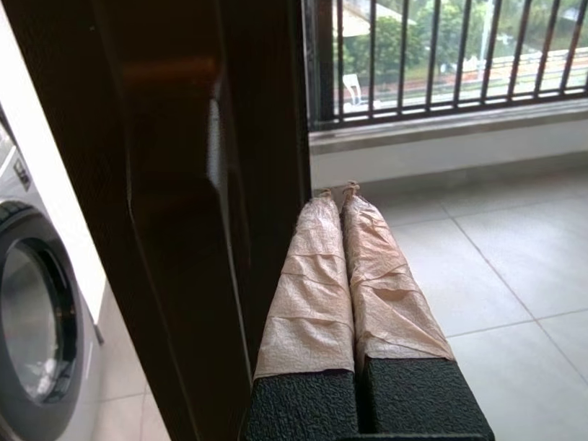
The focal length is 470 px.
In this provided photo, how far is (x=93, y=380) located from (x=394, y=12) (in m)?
1.54

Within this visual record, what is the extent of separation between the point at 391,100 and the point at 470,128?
34.3 centimetres

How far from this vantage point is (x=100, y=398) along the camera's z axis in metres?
1.27

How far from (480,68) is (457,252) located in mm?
783

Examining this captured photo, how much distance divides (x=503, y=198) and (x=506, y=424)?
1001mm

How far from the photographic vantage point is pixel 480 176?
200.2 centimetres

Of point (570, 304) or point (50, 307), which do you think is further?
point (570, 304)

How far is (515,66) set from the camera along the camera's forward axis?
1.93m

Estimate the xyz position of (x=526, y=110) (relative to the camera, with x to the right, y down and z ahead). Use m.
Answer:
(0.975, -0.459, 1.965)

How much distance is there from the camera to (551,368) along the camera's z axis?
1.27 m

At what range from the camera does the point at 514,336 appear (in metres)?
1.36

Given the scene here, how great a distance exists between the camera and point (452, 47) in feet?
5.98

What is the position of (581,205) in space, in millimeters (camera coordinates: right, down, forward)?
(1150, -60, 1855)

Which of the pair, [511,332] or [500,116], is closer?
[511,332]

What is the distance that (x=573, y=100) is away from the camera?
202.0 cm

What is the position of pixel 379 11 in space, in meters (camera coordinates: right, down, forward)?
(0.306, -0.742, 1.682)

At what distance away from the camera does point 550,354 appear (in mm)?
1312

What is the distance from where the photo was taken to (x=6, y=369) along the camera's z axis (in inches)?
31.60

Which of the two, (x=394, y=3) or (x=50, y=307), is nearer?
(x=50, y=307)

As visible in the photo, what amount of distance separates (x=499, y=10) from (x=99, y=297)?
175.3 cm

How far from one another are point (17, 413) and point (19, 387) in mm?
47
